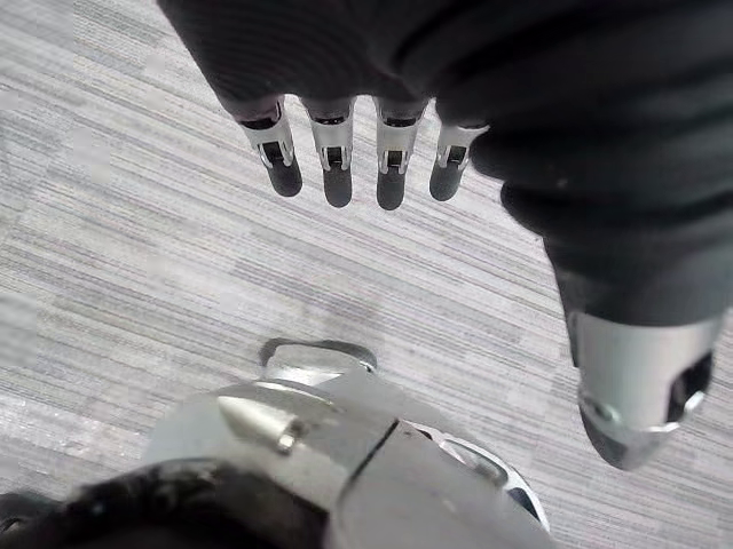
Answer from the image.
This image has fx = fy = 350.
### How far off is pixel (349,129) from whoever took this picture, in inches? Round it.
6 inches

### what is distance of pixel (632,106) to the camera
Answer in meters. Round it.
0.05 meters

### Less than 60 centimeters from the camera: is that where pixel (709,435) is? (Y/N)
N

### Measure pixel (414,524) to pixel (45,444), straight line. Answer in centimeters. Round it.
64 centimeters

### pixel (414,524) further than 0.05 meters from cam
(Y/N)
Y

